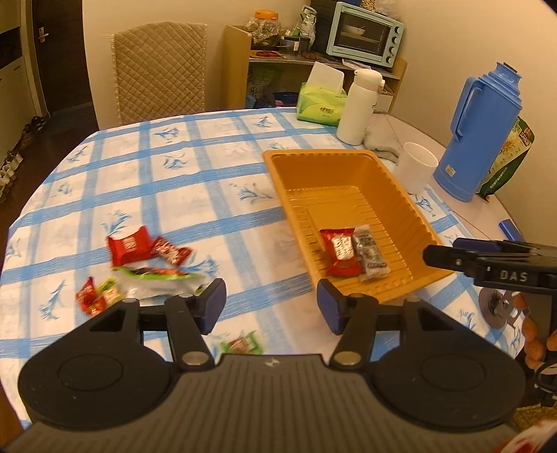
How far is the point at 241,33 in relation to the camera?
2.876 feet

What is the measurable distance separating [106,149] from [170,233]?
0.303 meters

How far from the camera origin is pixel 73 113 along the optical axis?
6.821 feet

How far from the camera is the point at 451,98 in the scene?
36.66 inches

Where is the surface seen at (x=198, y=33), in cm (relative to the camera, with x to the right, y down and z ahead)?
(-32.4, -82.4, 89.2)

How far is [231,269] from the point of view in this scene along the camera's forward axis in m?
0.328

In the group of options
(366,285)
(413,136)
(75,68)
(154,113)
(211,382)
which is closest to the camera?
(211,382)

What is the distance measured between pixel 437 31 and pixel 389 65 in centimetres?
38.1

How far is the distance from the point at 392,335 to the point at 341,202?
0.795 ft

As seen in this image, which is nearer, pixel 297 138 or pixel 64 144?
pixel 297 138

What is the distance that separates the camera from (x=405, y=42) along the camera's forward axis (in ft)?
3.405

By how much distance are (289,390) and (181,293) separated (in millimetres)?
267

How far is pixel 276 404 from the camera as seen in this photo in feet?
0.147

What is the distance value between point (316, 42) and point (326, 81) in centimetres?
74.7

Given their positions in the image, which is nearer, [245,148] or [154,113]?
[245,148]

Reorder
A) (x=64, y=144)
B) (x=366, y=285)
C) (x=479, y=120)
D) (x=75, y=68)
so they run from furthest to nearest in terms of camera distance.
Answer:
(x=75, y=68)
(x=64, y=144)
(x=479, y=120)
(x=366, y=285)

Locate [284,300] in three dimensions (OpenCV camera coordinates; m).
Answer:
(0.015, 0.098, 0.309)

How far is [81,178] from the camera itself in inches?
15.84

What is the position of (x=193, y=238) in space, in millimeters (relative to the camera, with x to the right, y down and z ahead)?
(-110, 25, 353)

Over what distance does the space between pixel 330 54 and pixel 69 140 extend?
2215 mm

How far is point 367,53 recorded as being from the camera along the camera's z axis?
1.096 metres

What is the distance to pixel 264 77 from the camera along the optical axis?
1305mm

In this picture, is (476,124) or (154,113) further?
(154,113)
